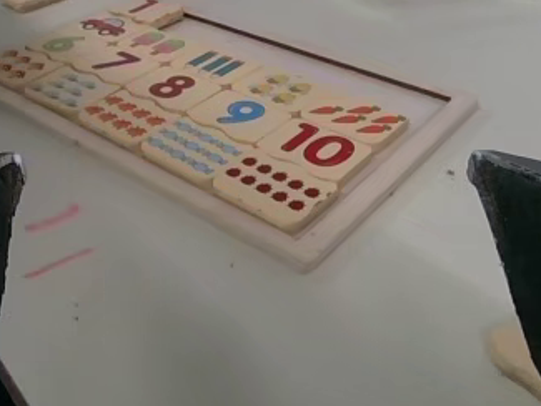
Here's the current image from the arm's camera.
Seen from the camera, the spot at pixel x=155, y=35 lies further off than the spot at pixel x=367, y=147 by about 2.9 in.
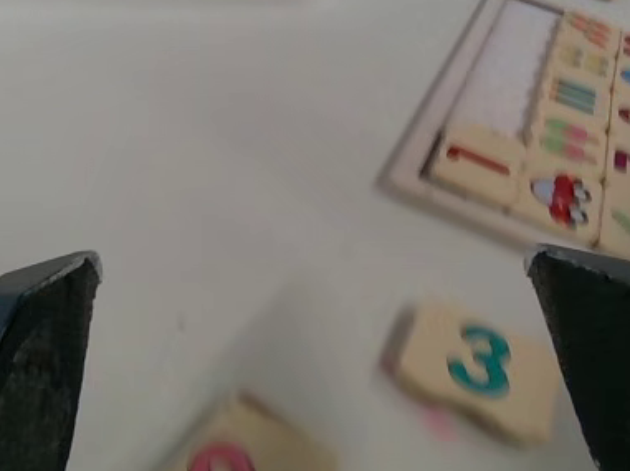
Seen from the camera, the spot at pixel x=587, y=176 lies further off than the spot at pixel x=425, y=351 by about 2.6 in.
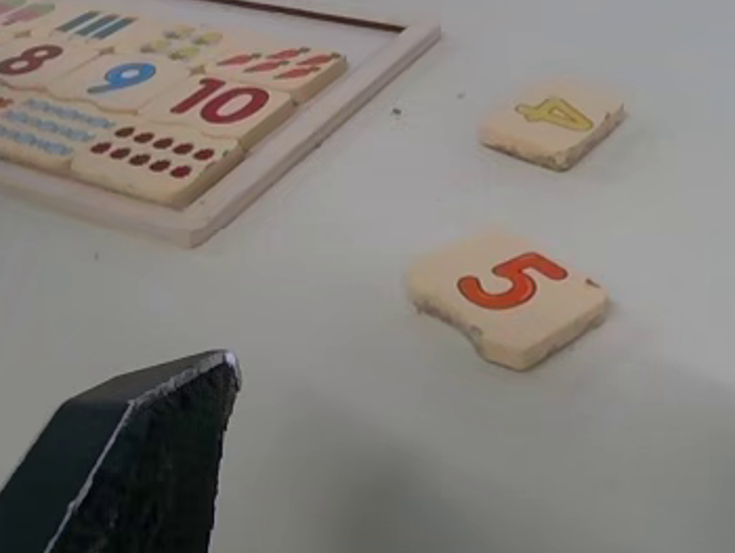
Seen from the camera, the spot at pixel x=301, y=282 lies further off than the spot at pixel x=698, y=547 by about 2.5 in.
